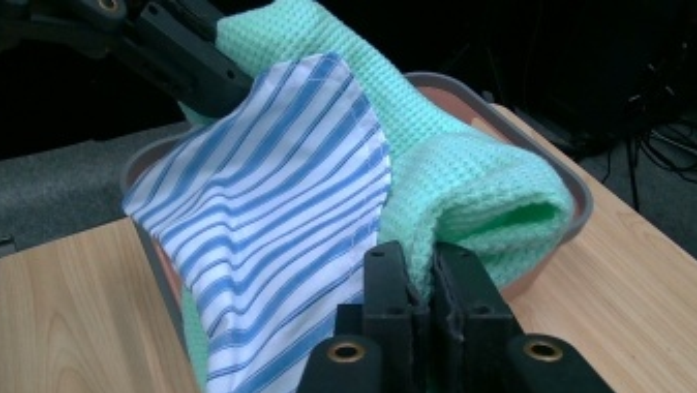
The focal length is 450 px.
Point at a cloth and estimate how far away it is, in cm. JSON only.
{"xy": [257, 201], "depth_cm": 14.7}
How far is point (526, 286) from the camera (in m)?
0.347
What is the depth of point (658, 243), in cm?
40.3
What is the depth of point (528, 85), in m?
1.505
